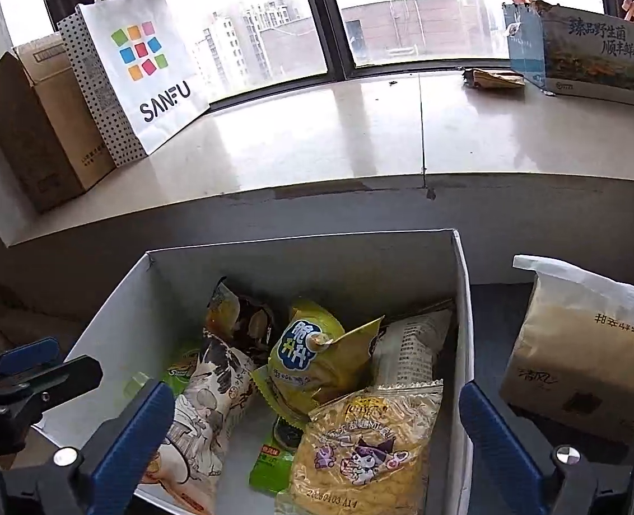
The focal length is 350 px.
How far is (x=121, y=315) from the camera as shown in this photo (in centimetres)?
28.1

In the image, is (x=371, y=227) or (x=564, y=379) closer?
(x=564, y=379)

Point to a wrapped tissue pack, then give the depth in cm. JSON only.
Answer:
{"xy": [594, 355], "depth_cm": 15.8}

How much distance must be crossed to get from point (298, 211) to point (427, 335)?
0.563 feet

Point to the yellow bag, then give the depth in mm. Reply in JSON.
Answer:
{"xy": [314, 351], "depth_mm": 224}

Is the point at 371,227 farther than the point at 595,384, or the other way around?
the point at 371,227

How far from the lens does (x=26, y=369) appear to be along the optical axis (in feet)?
0.598

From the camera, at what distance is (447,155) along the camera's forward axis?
299 millimetres

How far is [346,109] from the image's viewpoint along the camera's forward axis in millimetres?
499

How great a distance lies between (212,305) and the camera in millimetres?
302

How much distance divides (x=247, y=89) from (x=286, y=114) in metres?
0.373

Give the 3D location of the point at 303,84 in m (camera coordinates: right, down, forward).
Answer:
(-0.032, -0.429, 0.773)

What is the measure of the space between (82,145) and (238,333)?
619mm

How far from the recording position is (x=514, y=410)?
0.722 ft

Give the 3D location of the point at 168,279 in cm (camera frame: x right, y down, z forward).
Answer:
(-15.4, 2.0, 33.3)

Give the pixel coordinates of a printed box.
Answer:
[604,60]

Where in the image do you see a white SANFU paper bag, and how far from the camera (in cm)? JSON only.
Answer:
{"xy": [146, 65], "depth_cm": 64.1}

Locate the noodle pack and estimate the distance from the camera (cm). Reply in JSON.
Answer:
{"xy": [364, 463], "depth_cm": 15.4}

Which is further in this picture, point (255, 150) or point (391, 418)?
point (255, 150)

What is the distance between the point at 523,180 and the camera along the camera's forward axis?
0.812ft

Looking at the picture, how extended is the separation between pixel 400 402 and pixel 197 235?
306 mm

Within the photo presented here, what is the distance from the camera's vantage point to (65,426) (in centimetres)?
19.7

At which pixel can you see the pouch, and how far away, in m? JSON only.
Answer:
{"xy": [208, 401], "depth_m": 0.220}
